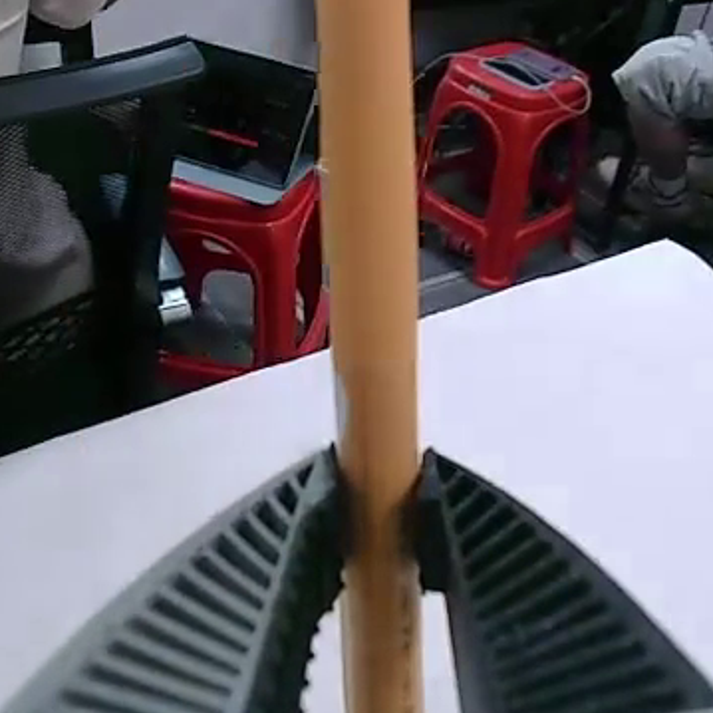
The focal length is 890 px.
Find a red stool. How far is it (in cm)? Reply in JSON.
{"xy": [525, 96], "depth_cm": 223.0}
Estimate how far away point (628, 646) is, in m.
0.09
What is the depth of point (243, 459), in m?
0.56
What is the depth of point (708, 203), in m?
2.53
